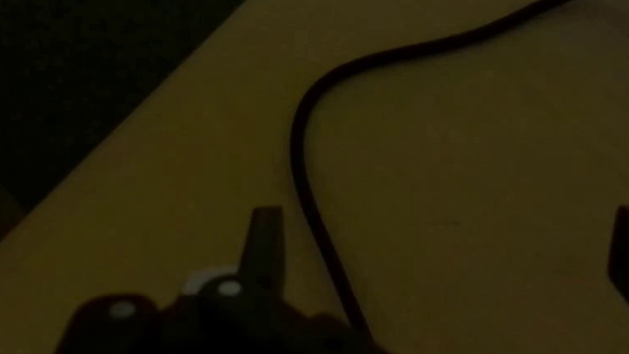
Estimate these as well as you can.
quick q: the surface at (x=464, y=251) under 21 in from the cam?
yes

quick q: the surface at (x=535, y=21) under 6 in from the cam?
no

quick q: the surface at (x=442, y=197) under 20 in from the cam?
yes

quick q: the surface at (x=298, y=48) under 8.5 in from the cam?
no

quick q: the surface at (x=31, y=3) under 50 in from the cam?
yes

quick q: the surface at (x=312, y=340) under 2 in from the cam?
no

